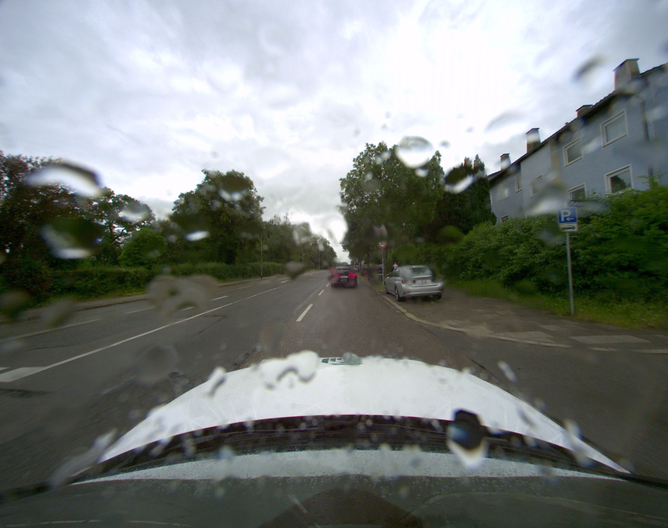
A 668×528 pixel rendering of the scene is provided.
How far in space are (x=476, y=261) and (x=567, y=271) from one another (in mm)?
5243

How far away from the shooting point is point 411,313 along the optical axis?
7839 mm

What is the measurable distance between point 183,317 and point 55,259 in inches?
463

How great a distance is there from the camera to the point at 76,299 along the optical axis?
12.7 m

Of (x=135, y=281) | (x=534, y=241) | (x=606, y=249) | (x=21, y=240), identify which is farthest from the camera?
(x=135, y=281)

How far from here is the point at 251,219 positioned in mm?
34838

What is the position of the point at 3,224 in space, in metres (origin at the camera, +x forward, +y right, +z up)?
(10.00, -13.41, 1.49)

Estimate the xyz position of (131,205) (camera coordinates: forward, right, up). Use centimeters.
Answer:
(4300, -3563, 963)

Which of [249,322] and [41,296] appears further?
[41,296]

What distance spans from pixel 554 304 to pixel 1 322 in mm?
17377

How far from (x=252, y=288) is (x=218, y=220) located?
13.3 m

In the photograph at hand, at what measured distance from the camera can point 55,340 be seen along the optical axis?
549 centimetres

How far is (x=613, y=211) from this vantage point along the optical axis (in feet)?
21.5

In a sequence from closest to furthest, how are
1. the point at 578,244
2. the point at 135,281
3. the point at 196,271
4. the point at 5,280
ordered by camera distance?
the point at 578,244 → the point at 5,280 → the point at 135,281 → the point at 196,271

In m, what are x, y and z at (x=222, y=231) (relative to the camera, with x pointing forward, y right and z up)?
(28.39, -13.24, 3.53)

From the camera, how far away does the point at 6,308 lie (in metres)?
9.99

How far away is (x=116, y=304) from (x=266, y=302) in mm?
8031

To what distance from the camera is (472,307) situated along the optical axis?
8.09m

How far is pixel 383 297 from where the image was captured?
38.7 feet

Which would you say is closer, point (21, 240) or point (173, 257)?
point (21, 240)

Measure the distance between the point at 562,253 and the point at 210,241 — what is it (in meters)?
29.8

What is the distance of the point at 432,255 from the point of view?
20.0 m

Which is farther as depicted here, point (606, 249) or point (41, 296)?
point (41, 296)
